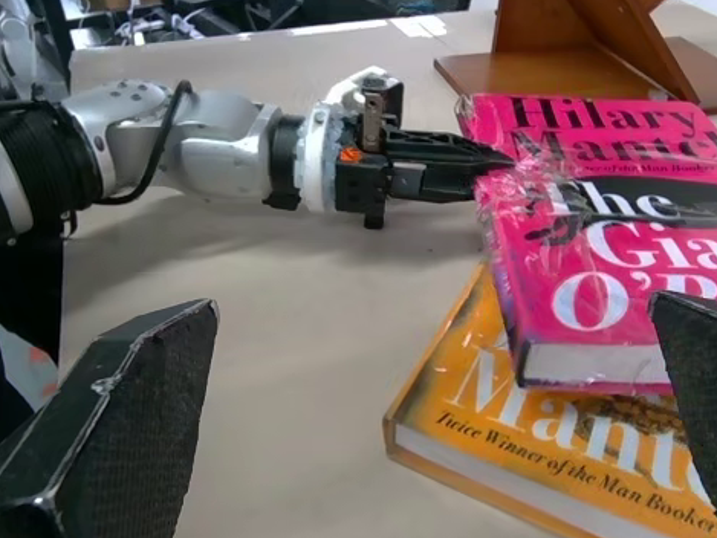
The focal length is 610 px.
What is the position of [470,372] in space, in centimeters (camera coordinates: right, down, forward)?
(4.9, 4.5, 26.6)

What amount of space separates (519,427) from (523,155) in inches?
6.49

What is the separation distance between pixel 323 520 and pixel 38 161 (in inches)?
8.91

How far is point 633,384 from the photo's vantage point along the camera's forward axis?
231 millimetres

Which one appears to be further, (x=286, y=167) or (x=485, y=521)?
(x=286, y=167)

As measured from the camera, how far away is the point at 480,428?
9.67 inches

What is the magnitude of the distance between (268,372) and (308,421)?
3.6cm

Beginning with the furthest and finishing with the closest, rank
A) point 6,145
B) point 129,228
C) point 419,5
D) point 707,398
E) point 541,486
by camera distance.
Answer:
point 419,5
point 129,228
point 6,145
point 541,486
point 707,398

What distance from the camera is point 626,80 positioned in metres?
0.55

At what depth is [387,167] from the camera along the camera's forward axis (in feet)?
1.10

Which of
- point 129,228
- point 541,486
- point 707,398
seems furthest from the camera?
point 129,228

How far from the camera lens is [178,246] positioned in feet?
1.23

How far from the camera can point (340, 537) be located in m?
0.23

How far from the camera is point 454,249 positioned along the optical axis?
1.213 ft

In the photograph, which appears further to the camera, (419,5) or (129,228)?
(419,5)

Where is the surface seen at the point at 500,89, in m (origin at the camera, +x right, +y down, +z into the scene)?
(0.129, -0.163, 0.537)

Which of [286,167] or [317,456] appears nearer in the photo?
[317,456]

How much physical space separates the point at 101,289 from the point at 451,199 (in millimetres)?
205

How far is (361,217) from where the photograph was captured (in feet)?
1.30

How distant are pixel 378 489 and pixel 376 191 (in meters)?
0.16

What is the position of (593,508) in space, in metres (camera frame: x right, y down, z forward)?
(0.087, 0.088, 0.222)

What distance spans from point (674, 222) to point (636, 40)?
11.92 inches

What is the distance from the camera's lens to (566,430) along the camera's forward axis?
24.3 centimetres
